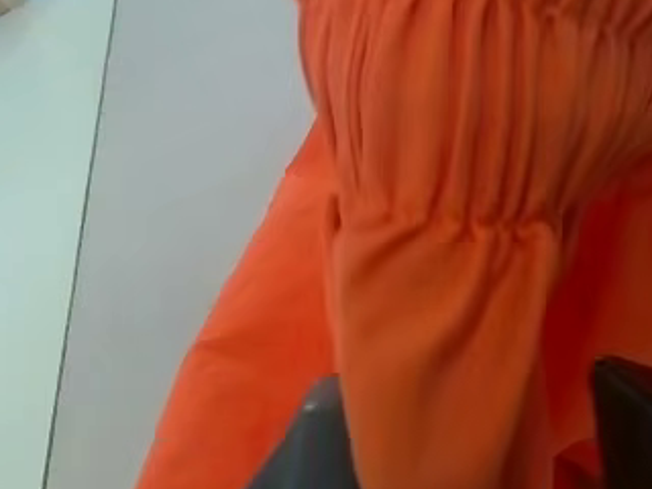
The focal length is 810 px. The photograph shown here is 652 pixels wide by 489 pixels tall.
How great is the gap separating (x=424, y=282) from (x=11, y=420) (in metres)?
0.330

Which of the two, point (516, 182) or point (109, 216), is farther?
point (109, 216)

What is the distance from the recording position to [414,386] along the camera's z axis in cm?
6.4

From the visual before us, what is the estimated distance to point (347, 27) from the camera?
7.2 cm

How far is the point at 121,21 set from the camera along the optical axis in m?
0.598

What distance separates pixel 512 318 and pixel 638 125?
2.3 centimetres

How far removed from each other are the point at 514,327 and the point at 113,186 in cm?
40.5

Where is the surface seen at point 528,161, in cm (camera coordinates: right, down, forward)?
(1.7, -0.7, 6.7)

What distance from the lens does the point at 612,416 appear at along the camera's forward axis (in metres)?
0.089

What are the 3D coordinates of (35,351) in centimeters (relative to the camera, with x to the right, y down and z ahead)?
(-13.2, 5.0, 38.0)

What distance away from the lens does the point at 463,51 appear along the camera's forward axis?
0.220 feet

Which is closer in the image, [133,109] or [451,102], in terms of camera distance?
[451,102]

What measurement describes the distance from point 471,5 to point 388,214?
18 millimetres

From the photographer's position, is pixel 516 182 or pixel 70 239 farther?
pixel 70 239

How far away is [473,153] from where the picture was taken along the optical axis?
6.8 centimetres

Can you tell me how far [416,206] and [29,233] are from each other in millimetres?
419

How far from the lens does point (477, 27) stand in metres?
0.066

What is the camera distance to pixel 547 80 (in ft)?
0.219

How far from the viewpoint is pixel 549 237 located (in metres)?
0.069

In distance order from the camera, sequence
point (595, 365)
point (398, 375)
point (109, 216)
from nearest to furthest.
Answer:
point (398, 375) < point (595, 365) < point (109, 216)

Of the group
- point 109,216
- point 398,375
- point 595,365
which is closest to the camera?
point 398,375

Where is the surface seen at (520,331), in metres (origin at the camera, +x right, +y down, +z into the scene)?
(0.016, 0.007, 0.066)

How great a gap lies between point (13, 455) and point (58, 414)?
0.94 inches
